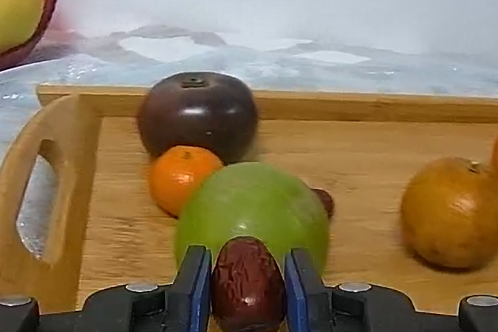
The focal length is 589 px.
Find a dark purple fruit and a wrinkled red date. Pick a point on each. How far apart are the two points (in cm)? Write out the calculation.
Dark purple fruit: at (198, 113), depth ~ 29.9 cm
Wrinkled red date: at (250, 287), depth ~ 13.2 cm
Gap in the image plane ~ 4.9 cm
Depth gap = 29.9 - 13.2 = 16.7 cm
Total distance = sqrt(gap in the image plane**2 + depth gap**2) = sqrt(4.9**2 + 16.7**2) = 17.4 cm
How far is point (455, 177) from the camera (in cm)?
24.9
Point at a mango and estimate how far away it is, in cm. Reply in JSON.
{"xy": [3, 9], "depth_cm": 42.6}
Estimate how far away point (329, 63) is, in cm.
55.9
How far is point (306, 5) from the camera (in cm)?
68.1
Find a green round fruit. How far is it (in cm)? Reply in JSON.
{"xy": [255, 212], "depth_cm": 19.9}
